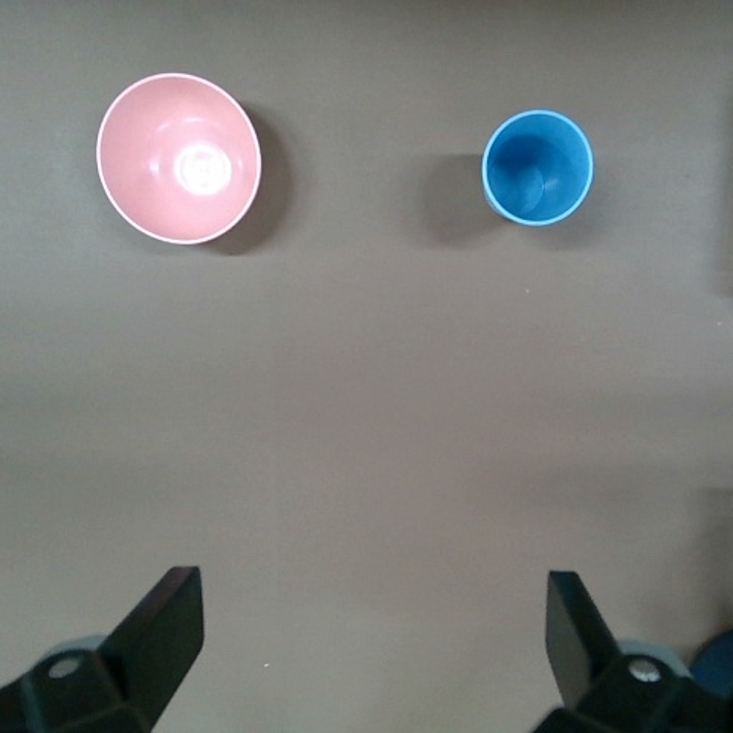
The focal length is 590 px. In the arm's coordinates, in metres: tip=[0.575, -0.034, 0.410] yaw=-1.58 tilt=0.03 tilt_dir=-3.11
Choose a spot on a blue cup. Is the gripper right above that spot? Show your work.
Blue cup: pixel (539, 164)
Going straight down, the gripper lands at: (403, 369)
Offset right in the image ≈ 0.122 m
Offset up in the image ≈ 0.184 m
Image right, in the arm's axes = (cos(yaw), sin(yaw)) = (cos(-1.58), sin(-1.58)) = (-0.009, -1.000)
Image up, in the arm's axes = (-sin(yaw), cos(yaw)) = (1.000, -0.009)
Move = offset right × image right + offset up × image up = 0.122 × (-0.009, -1.000) + 0.184 × (1.000, -0.009) = (0.183, -0.124) m
New position = tip + move = (0.575, -0.034) + (0.183, -0.124) = (0.758, -0.158) m
Length of the move = √(0.183² + (-0.124)²) = 0.221 m
Lined up (within 0.02 m)? 0.221 ≥ 0.02, so no
